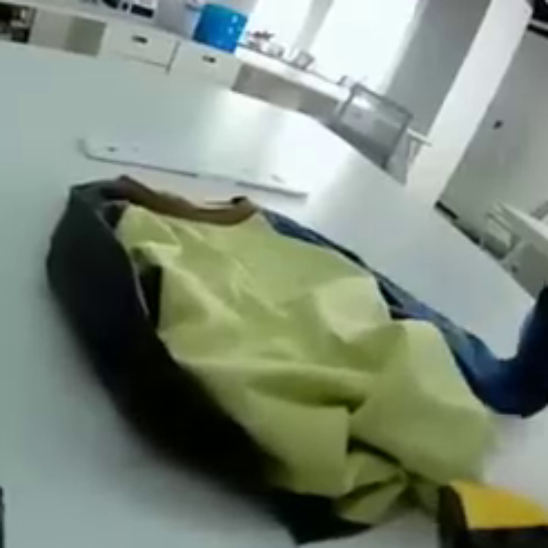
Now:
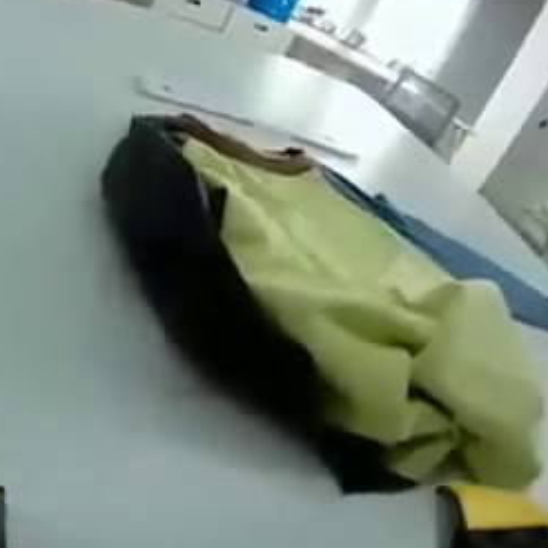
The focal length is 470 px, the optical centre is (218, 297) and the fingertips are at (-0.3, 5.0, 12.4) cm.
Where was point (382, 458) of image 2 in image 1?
[332, 508]
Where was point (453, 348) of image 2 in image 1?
[394, 396]
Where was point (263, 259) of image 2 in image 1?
[201, 332]
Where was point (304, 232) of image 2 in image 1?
[244, 288]
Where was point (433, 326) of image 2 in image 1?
[370, 379]
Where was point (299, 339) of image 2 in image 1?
[233, 415]
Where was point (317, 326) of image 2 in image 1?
[250, 399]
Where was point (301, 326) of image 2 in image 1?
[235, 401]
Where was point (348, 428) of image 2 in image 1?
[291, 488]
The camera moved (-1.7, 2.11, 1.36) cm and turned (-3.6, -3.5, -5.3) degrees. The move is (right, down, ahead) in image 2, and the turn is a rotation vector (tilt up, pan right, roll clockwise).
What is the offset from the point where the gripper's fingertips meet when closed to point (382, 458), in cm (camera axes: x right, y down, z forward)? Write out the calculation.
Same point in image 1: (332, 508)
Lens distortion: too large to triangulate
Estimated depth ~ 19.9 cm
Right of the camera ~ 7.6 cm
Down from the camera ~ 7.4 cm
Offset = (right, down, depth) - fingertips = (7.6, 7.4, 19.9) - (-0.3, 5.0, 12.4) = (7.9, 2.4, 7.5) cm
Would the fingertips close on that exact spot? no
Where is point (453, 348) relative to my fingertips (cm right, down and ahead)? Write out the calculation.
Same point in image 1: (394, 396)
Lens distortion: too large to triangulate
Estimated depth ~ 20.7 cm
Right of the camera ~ 11.4 cm
Down from the camera ~ 2.5 cm
Offset = (right, down, depth) - fingertips = (11.4, 2.5, 20.7) - (-0.3, 5.0, 12.4) = (11.7, -2.5, 8.3) cm
Would the fingertips close on that exact spot? no
